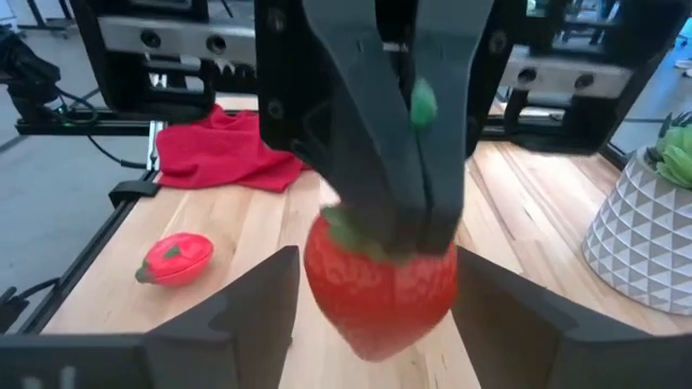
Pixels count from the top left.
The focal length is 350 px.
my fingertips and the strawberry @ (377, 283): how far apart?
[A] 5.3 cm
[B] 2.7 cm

B

